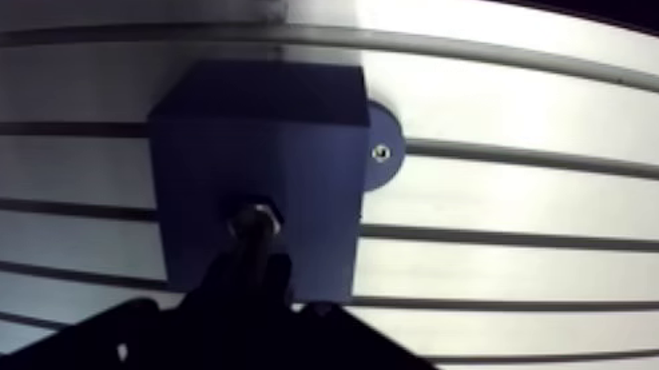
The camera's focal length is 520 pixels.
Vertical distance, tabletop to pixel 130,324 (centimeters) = 13.4
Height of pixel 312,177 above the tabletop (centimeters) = 7.0
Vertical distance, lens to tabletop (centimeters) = 22.0
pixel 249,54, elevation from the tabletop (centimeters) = 0.0
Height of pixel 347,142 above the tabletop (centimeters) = 7.0
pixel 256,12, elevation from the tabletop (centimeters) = 0.0
